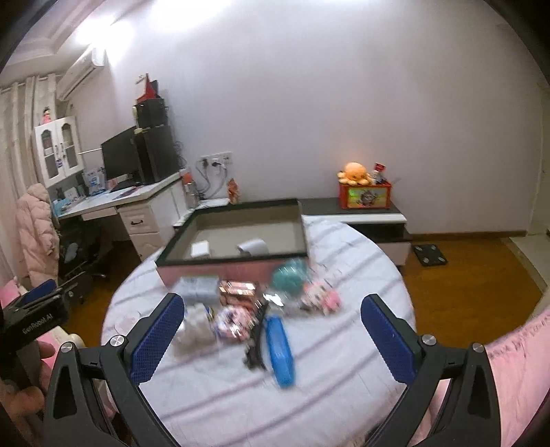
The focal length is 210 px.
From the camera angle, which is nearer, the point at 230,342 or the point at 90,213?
the point at 230,342

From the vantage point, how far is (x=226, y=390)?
196mm

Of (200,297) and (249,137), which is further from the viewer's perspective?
(249,137)

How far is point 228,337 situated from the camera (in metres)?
0.26

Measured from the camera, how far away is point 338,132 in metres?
1.22

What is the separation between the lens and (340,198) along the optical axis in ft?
4.38

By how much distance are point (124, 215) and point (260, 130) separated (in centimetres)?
105.5

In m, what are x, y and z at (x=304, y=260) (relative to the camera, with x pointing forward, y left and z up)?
(0.322, -0.052, -0.037)

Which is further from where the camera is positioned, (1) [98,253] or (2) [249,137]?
(1) [98,253]

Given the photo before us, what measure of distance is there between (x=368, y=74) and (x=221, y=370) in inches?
62.38

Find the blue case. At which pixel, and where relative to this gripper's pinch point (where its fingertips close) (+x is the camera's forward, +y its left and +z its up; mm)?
[281, 351], offset (98, -11, -101)

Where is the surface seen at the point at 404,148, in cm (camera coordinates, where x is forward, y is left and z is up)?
(117.6, -92.9, 60.8)

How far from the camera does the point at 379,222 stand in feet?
3.60

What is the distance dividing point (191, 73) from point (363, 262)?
5.222 feet

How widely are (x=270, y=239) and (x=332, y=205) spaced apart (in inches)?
37.84

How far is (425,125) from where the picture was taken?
1.05 meters

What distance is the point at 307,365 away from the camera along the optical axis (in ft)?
0.71

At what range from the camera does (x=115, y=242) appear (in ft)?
6.86
